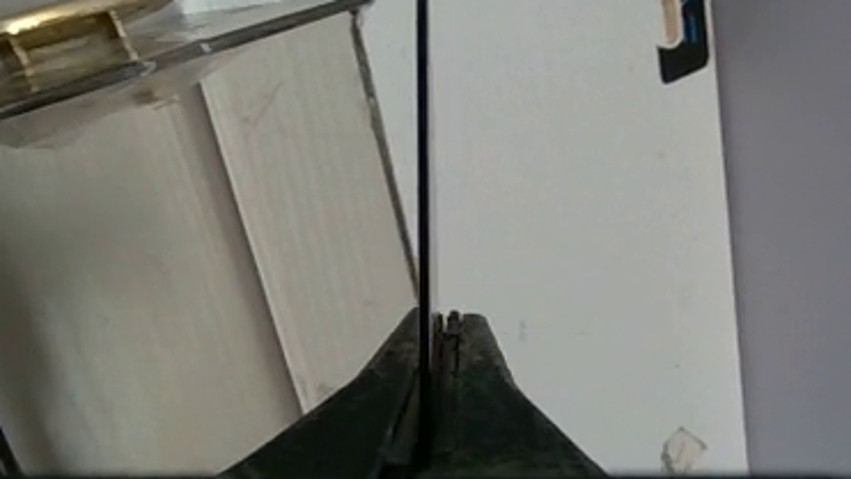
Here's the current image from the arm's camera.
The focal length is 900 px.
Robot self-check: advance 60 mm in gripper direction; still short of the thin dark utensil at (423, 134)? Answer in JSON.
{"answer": true}

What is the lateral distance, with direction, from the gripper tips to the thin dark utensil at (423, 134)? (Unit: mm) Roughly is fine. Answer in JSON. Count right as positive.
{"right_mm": -10}

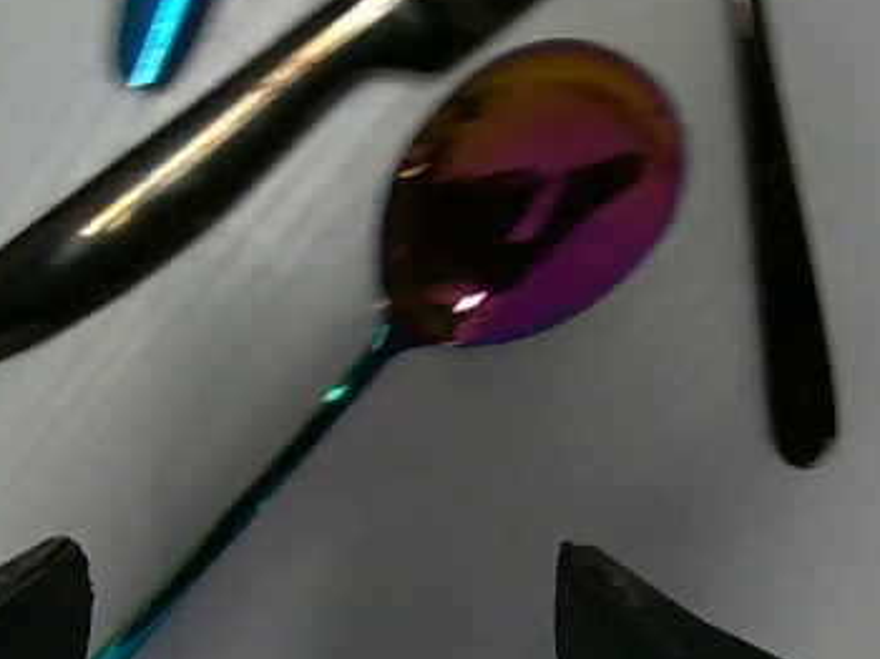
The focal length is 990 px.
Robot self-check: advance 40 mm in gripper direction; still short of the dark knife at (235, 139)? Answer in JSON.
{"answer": true}

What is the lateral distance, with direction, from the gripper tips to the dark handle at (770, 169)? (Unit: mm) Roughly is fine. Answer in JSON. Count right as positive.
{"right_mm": 73}

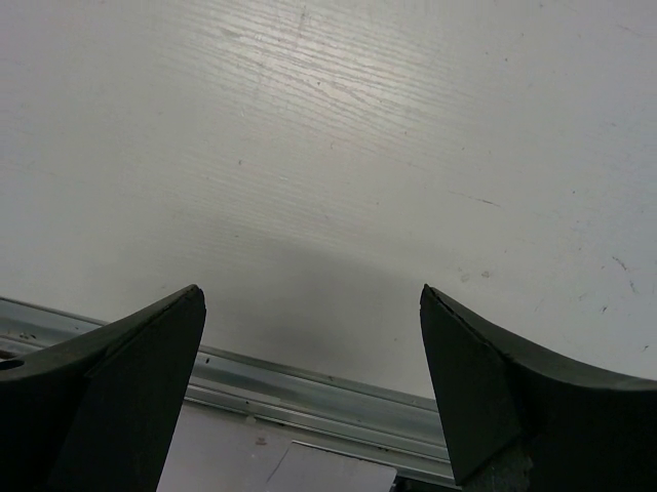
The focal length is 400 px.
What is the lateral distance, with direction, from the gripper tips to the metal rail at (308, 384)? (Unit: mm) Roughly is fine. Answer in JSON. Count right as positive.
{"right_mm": -9}

